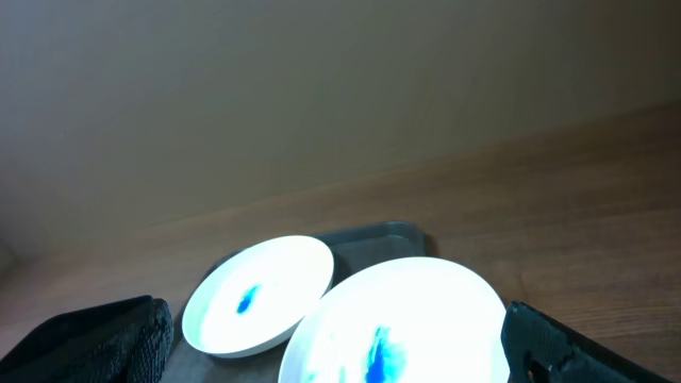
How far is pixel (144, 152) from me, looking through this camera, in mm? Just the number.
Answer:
674
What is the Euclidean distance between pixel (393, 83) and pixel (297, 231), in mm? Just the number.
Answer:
281
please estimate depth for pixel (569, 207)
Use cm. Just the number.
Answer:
38.0
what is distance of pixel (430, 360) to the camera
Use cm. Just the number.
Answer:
27.0
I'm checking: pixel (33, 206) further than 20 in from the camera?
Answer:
yes
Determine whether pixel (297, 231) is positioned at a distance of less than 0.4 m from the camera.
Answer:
no
